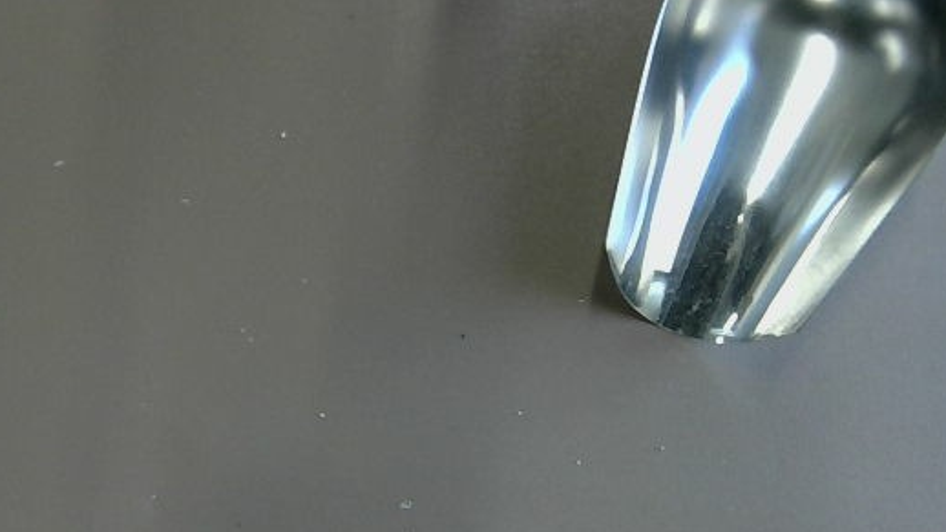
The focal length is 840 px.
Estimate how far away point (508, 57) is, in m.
0.302
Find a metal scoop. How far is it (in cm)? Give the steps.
Pixel: (813, 66)
Opposite edges: (641, 91), (926, 159)
Size in the image = sqrt((926 - 641)^2 + (159 - 91)^2) = 293 px
Real size ≈ 9.0 cm
Depth = focal length * real size / size in the image = 840 * 9.0 / 293 = 25.8 cm
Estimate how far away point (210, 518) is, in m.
0.302
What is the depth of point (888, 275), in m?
0.291
